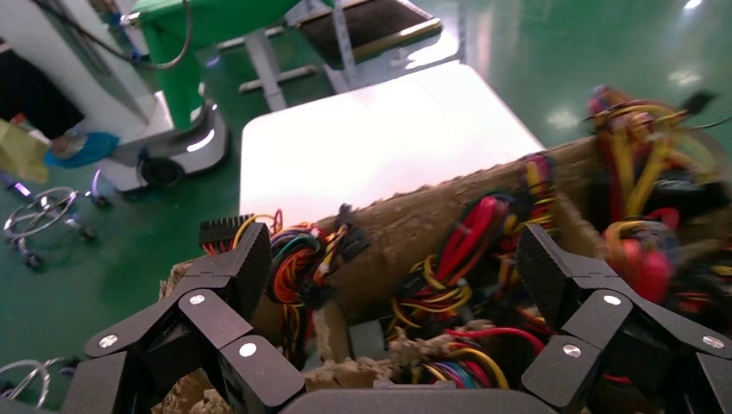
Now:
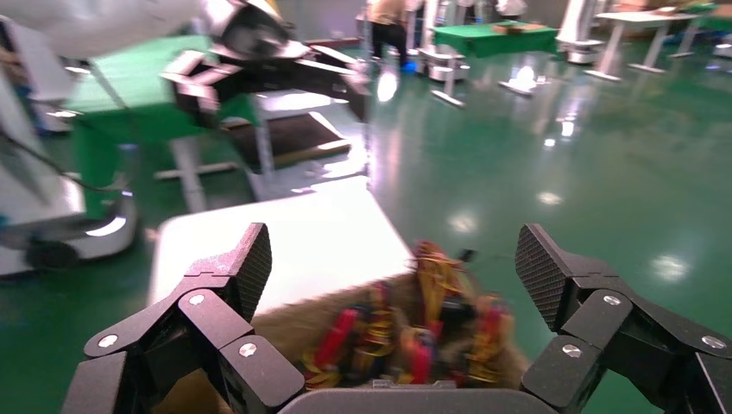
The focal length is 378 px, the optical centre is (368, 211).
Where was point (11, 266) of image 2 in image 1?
[131, 182]
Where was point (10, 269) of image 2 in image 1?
[131, 185]
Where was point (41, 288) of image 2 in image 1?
[159, 201]
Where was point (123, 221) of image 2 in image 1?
[212, 133]
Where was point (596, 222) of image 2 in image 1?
out of view
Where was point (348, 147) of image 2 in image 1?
[438, 28]
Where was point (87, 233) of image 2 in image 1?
[187, 148]
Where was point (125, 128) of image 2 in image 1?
[195, 28]
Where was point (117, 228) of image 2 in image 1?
[209, 141]
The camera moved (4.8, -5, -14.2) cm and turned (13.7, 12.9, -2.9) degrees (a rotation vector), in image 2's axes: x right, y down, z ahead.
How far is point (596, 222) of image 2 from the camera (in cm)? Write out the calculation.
Match in image 1: out of view, so can't triangulate
Estimated depth ≈ 203.0 cm
